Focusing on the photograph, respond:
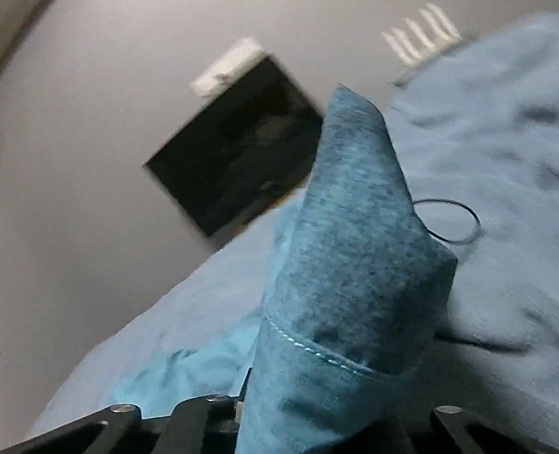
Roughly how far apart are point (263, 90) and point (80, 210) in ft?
4.250

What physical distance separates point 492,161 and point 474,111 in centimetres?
15.7

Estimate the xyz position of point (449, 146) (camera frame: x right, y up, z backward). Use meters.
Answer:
(0.218, 0.109, -0.525)

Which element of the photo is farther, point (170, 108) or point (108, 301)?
point (108, 301)

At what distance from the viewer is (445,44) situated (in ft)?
5.471

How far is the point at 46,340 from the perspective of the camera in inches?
88.04

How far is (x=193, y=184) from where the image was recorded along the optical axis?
6.476 ft

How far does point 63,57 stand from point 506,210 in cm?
239.7

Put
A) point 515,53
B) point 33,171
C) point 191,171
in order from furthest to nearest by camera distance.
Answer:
point 33,171
point 191,171
point 515,53

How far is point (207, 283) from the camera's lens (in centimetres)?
93.5

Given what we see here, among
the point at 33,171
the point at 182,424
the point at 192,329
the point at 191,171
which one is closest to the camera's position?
the point at 182,424

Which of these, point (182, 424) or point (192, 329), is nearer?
point (182, 424)

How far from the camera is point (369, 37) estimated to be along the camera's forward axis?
1741 millimetres

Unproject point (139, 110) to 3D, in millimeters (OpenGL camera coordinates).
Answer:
(-710, 607, -2076)

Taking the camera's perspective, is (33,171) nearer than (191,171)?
No

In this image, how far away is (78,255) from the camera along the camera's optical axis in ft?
8.012

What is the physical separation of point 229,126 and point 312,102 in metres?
0.374

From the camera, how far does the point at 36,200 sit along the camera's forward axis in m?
2.372

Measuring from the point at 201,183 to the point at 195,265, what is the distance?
1.734 feet

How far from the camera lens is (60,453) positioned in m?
0.069

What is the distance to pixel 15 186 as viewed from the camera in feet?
7.774

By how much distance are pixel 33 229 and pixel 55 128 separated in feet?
2.275

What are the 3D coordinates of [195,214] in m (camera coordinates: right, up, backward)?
(-0.398, 0.065, -2.023)
